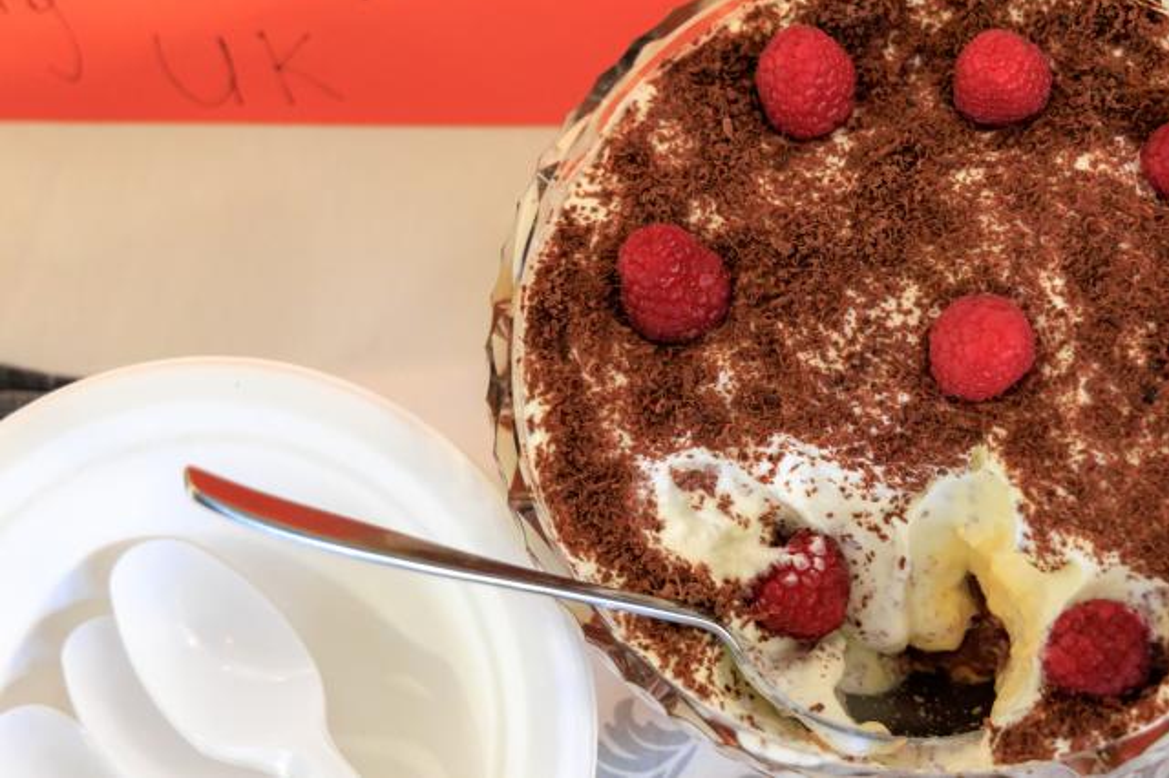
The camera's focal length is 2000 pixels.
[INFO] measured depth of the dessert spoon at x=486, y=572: 40.7 cm
